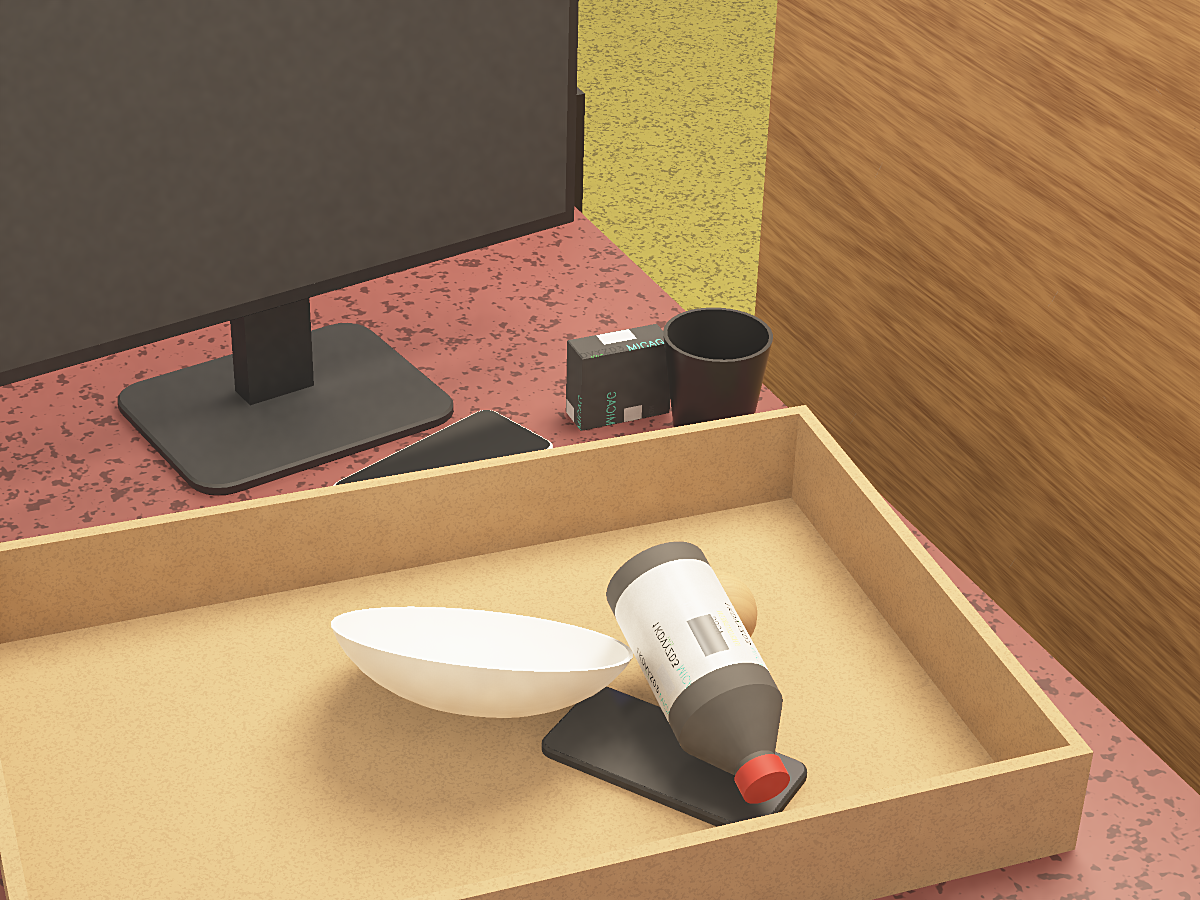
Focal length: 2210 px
The bowl at pixel 482,649 is it farther from camera than the box at pixel 617,377?
No.
Tell me how far into the scene the monitor at pixel 265,199 sits, measured from the camera.
160cm.
depth of the phone at pixel 654,760
135cm.
how far away is the bowl at pixel 482,649 from the box at pixel 617,377
31cm.
How far would I have to move to get from the spot at pixel 993,793 to the monitor at pixel 265,199 in a straight line?
69cm.
What's the depth of the spot at pixel 1014,766 in this frame?
126cm.
